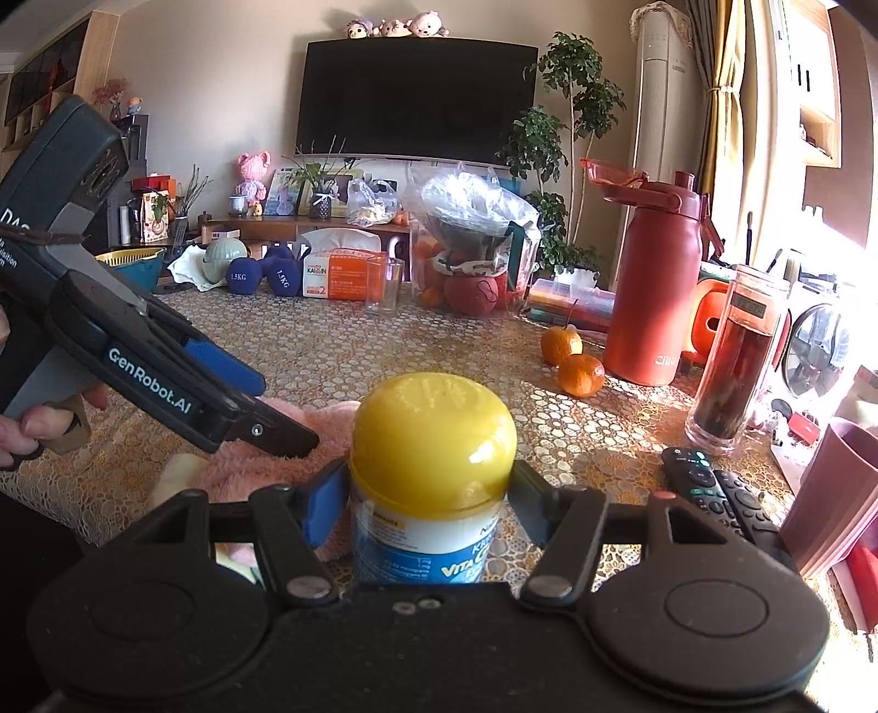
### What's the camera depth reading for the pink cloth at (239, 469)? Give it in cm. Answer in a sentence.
The pink cloth at (239, 469) has a depth from the camera of 17.1 cm.

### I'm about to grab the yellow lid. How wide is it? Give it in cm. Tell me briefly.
The true width of the yellow lid is 4.8 cm.

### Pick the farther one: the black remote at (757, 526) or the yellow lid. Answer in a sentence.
Comparing how far the black remote at (757, 526) and the yellow lid are from the camera, the farther is the black remote.

